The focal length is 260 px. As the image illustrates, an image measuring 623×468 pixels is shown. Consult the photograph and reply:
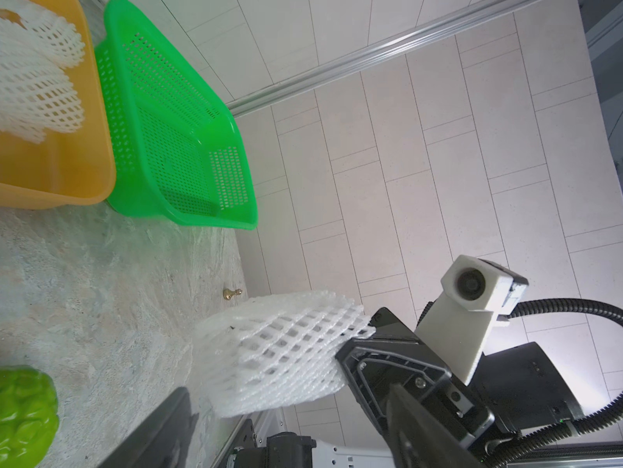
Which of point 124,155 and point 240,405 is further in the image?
point 124,155

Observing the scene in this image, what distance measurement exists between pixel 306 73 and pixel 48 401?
0.759m

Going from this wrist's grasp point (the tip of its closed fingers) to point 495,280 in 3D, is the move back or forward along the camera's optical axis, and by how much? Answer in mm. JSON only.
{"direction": "forward", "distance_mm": 94}

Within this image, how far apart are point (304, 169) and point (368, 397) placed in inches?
24.43

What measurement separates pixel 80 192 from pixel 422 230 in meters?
0.678

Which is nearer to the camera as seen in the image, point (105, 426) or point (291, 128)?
point (105, 426)

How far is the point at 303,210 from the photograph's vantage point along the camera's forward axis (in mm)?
737

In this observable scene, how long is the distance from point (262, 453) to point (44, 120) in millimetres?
517

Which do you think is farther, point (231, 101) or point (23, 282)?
point (231, 101)

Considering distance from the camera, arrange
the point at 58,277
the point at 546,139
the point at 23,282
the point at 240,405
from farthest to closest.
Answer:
the point at 546,139 → the point at 58,277 → the point at 23,282 → the point at 240,405

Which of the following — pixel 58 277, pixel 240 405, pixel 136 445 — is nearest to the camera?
pixel 136 445

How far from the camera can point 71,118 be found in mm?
254

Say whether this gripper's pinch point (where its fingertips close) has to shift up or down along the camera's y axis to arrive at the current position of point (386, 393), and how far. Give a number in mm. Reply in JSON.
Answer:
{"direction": "down", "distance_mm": 50}

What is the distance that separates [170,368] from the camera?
35.4cm

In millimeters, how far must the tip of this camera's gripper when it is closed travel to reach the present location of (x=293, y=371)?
50

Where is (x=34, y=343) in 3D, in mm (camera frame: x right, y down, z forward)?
(-244, 90, 207)

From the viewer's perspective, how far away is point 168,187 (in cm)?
44.2

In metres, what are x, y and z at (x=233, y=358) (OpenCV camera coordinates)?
(-0.041, 0.060, 0.129)

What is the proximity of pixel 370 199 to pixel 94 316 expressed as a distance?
2.021 ft

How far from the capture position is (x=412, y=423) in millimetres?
75

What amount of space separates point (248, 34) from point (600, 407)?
1.093 metres

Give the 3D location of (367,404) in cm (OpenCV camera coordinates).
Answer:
(3.8, 11.1, 18.1)

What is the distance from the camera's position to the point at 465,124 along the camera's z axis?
2.208ft

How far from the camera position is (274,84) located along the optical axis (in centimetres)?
72.3

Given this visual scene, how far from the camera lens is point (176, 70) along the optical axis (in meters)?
0.413

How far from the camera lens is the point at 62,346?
0.747 feet

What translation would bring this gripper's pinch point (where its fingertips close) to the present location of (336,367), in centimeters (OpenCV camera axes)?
(2.3, 2.6, 7.3)
